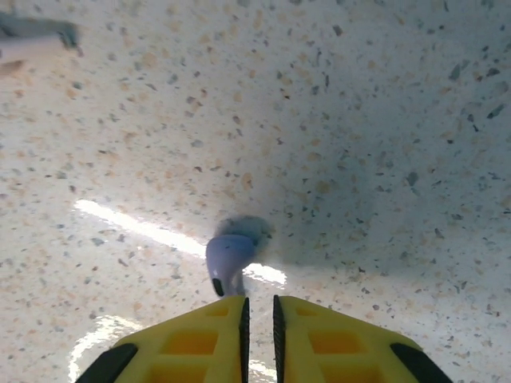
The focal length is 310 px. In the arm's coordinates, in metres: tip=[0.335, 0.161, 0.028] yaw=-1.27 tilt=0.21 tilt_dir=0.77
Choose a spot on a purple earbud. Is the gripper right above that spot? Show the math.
Purple earbud: pixel (231, 259)
Spot straight below the gripper: (266, 277)
Gap right in the image ≈ -0.010 m
Gap up in the image ≈ 0.011 m
Image right, in the arm's axes = (cos(yaw), sin(yaw)) = (cos(-1.27), sin(-1.27)) = (0.296, -0.955)
Image up, in the arm's axes = (-sin(yaw), cos(yaw)) = (0.955, 0.296)
Move = gap right * image right + gap up * image up = -0.010 * (0.296, -0.955) + 0.011 * (0.955, 0.296) = (0.008, 0.013) m
Target = tip + move = (0.335, 0.161) + (0.008, 0.013) = (0.343, 0.174) m
Distance to move = sqrt(0.008^2 + 0.013^2) = 0.015 m
Lined up (within 0.02 m)? 0.015 < 0.02, so yes
